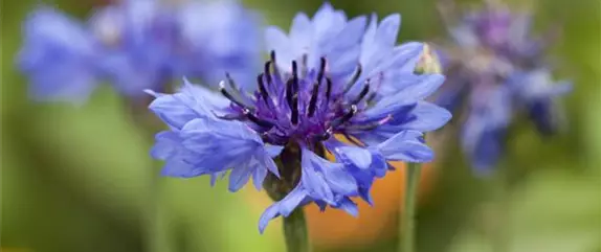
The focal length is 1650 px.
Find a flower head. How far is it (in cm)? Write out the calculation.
Pixel: (309, 115)
Opposite edges: (154, 155), (443, 79)
Apparent size = sqrt((443 - 154)^2 + (155 - 79)^2) = 299 px
Actual size: about 4.1 cm
Distance from the camera = focal length * actual size / apparent size = 1650 * 4.1 / 299 = 22.6 cm
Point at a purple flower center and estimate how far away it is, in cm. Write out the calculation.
Pixel: (299, 104)
Opposite edges: (222, 93), (366, 104)
Apparent size = sqrt((366 - 222)^2 + (104 - 93)^2) = 144 px
Actual size: about 2.0 cm
Distance from the camera = focal length * actual size / apparent size = 1650 * 2.0 / 144 = 22.9 cm
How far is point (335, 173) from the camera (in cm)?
22.0
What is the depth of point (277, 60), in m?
0.244
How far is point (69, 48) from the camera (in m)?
0.328
